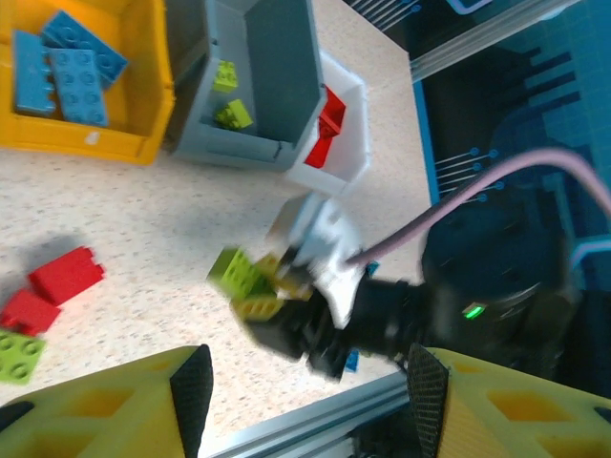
Which has less clearance from the photo's bottom edge, the light blue lego at (32,93) or the lime green brick at (234,274)?
Answer: The lime green brick.
Suppose a toss meant for the light blue lego at (32,93) hit the lime green brick at (234,274) instead. Did it go wide to the right or left of the target, as seen by the camera?
Answer: Right.
In standard image pixel coordinates, would the check x(the light blue lego at (32,93)) < x(the lime green brick at (234,274)) pass?
Answer: Yes.
Cropping slivers off the image's upper edge, which object is lost sooner, the light blue lego at (32,93) or the lime green brick at (234,274)?
Answer: The light blue lego.
